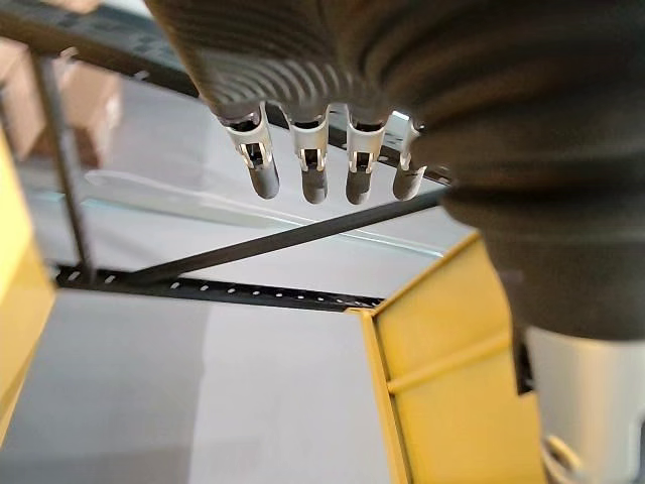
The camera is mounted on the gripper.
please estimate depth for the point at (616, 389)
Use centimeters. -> The depth is 6.1 centimeters.
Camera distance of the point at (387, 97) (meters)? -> Close to 0.071 meters.
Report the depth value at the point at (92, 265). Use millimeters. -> Maybe 531 millimeters.
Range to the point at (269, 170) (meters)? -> I'd estimate 0.166 meters.
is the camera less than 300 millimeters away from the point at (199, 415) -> No
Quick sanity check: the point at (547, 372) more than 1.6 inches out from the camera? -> Yes
